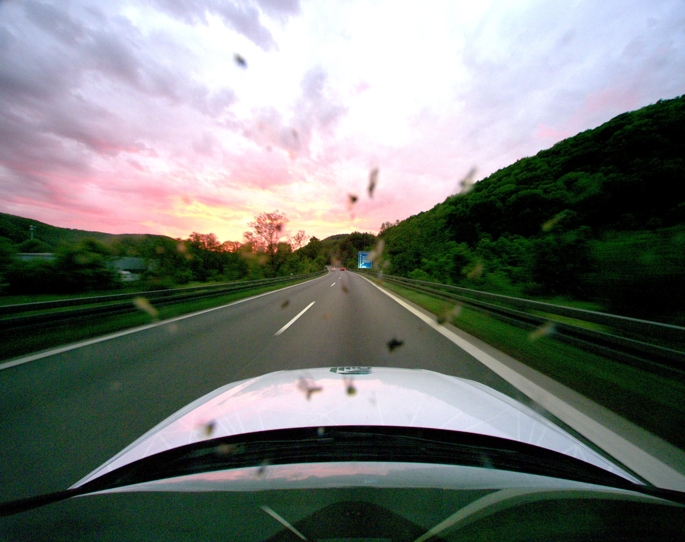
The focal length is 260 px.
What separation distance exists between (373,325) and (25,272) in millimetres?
70462

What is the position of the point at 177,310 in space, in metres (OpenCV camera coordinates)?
(-6.36, 1.51, 9.63)

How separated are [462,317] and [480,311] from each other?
51cm

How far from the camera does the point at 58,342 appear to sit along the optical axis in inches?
221

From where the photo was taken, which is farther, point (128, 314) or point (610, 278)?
point (610, 278)

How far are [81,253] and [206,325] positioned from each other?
6697cm

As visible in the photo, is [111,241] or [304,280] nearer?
[304,280]

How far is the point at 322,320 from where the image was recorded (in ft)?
25.9

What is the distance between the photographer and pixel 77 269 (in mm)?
52944

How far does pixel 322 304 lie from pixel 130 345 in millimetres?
6984

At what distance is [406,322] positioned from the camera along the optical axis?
24.1 feet

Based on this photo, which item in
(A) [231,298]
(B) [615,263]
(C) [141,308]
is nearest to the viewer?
(C) [141,308]

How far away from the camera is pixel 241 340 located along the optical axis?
18.7 feet

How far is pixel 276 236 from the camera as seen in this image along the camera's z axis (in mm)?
50569

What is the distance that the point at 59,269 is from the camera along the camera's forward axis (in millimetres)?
48790

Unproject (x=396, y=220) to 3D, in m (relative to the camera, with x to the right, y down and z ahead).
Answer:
(8.17, -8.06, 42.49)

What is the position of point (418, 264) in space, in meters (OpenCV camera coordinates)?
(11.89, -0.85, 42.71)

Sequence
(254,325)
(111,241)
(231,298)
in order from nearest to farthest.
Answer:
(254,325) < (231,298) < (111,241)

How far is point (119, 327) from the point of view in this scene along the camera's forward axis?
7.15 meters

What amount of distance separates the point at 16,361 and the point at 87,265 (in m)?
66.6

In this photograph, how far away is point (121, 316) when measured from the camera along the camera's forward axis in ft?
25.0

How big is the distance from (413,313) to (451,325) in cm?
185

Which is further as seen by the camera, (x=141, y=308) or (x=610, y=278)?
(x=610, y=278)
